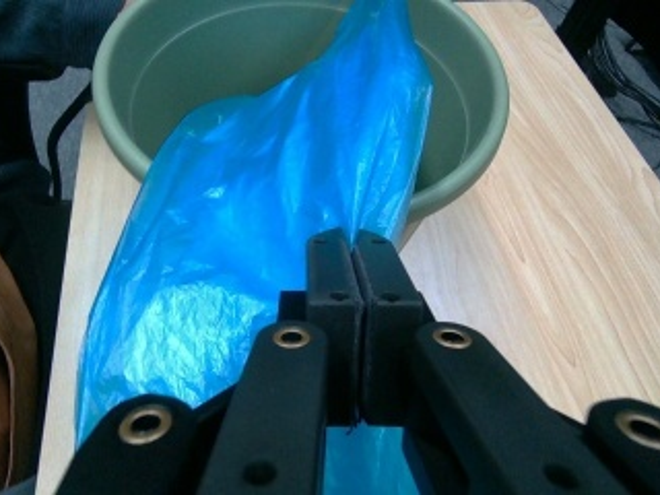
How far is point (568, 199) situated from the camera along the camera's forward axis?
18.56 inches

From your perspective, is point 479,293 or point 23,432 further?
point 479,293

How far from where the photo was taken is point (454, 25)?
0.266 meters

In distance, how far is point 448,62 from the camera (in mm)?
278

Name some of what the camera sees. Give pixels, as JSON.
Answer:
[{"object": "bag", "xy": [256, 238]}]

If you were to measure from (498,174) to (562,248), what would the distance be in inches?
3.87

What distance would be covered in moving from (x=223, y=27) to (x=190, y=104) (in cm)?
5.3

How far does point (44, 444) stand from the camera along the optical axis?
29.9 cm

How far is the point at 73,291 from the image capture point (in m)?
0.359

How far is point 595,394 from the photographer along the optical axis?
1.204 ft

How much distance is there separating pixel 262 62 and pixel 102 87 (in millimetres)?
129

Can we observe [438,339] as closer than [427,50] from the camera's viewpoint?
Yes

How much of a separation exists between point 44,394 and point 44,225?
0.149 metres

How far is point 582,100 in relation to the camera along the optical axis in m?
0.558

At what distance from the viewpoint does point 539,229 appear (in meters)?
0.446

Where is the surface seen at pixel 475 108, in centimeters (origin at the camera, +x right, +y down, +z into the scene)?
(8.3, -8.0, 26.4)

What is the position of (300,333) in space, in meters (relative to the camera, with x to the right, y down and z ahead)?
(-0.005, 0.014, 0.073)
